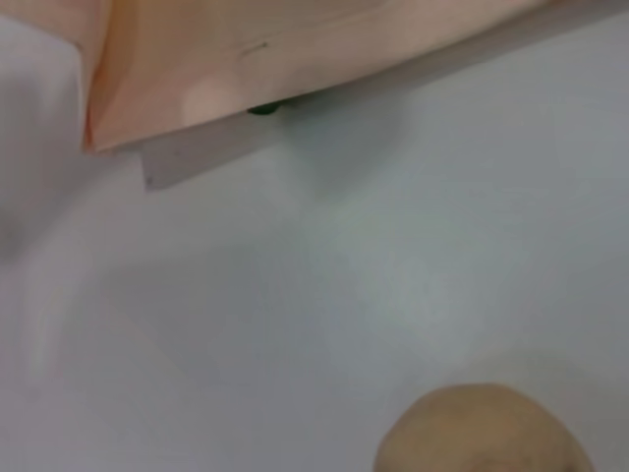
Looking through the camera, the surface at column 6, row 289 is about 29.5cm away.
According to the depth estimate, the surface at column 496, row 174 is 22.5cm from the camera.
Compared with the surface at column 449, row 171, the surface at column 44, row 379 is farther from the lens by 4.1cm.
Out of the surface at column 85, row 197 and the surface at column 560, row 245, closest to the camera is the surface at column 560, row 245.
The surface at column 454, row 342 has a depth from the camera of 21.4cm.
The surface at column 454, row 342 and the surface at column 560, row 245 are 5.1cm apart.
